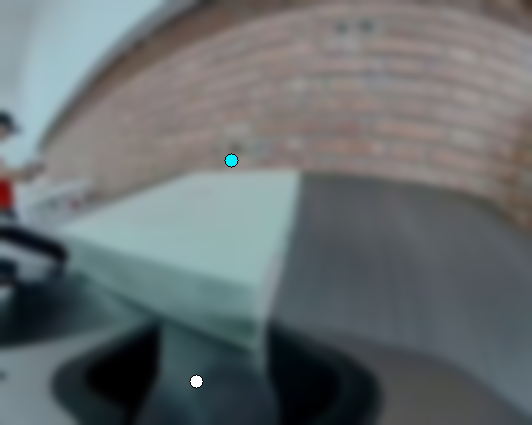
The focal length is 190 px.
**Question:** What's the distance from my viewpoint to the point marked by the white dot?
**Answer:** ~8.4 cm

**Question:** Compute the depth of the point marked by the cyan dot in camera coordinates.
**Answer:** ~72.2 cm

